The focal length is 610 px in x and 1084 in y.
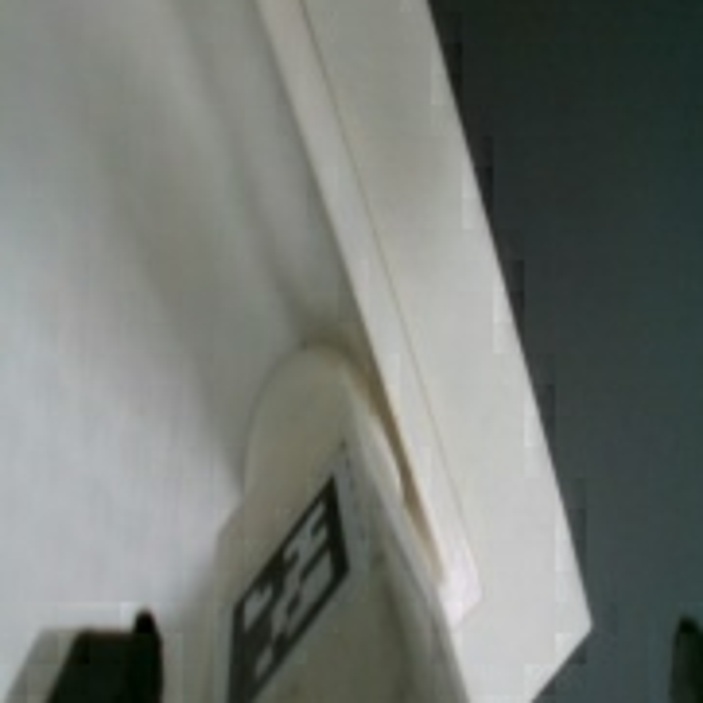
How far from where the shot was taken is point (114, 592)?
147 mm

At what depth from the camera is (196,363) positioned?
5.60 inches

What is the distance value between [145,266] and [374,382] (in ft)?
0.17

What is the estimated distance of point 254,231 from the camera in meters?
0.14

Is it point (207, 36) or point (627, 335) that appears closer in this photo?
point (207, 36)

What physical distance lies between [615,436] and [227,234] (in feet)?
0.35

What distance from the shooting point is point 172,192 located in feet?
0.45

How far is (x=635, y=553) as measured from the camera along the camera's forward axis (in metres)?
0.17

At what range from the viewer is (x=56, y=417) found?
0.14 m

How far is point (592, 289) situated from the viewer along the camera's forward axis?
158 mm

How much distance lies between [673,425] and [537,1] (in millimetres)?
77

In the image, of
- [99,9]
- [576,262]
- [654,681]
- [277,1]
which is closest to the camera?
[277,1]

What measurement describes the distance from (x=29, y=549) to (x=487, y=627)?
0.340ft

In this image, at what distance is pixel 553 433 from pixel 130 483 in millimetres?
107

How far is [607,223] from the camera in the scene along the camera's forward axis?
15.6 centimetres

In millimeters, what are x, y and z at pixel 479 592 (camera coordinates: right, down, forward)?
(28, 29, 131)

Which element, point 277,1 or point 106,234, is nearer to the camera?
point 277,1

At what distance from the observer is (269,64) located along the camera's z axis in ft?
0.44

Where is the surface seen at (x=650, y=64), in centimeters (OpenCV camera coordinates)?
(7.5, -4.1, 15.2)

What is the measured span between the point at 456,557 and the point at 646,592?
0.258 ft

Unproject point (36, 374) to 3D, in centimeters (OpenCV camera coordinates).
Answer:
(-6.9, 0.3, 13.8)

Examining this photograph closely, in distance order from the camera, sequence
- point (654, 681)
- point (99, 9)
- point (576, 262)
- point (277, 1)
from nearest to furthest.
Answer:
point (277, 1) < point (99, 9) < point (576, 262) < point (654, 681)

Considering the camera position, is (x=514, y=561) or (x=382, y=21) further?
(x=514, y=561)
